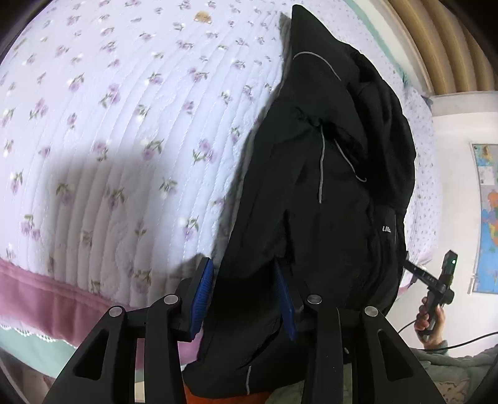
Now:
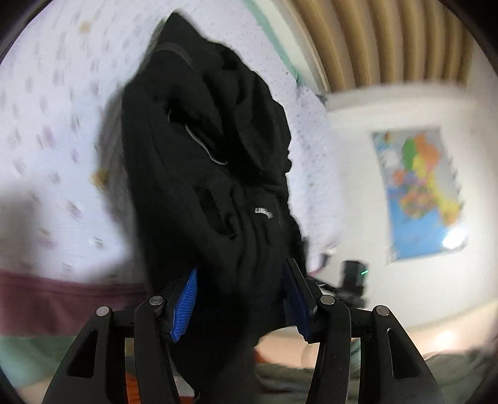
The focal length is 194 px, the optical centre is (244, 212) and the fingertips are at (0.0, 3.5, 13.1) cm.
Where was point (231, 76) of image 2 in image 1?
[373, 92]
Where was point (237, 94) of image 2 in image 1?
[382, 113]
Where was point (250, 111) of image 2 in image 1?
[389, 130]
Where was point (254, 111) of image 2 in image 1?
[391, 129]
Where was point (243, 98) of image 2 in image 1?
[387, 118]
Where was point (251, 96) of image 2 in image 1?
[391, 115]
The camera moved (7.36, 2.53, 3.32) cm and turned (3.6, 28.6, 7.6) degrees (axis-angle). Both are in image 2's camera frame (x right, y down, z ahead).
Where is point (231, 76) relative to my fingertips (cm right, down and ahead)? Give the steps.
In image 1: (373, 92)
Lens distortion: too large to triangulate
Depth ≈ 24.1 cm
Right of the camera ≈ -2.0 cm
Down from the camera ≈ -20.7 cm
Offset = (right, down, depth) - fingertips = (-2.0, -20.7, 24.1) - (0.0, 3.5, 13.1) = (-2.0, -24.2, 11.0) cm
Would the fingertips close on that exact spot? no
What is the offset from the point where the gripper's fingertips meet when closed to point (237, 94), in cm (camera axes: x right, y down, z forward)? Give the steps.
In image 1: (382, 113)
Lens distortion: too large to triangulate
Depth ≈ 24.6 cm
Right of the camera ≈ -0.9 cm
Down from the camera ≈ -17.5 cm
Offset = (right, down, depth) - fingertips = (-0.9, -17.5, 24.6) - (0.0, 3.5, 13.1) = (-0.9, -21.0, 11.5) cm
Would the fingertips close on that exact spot? no
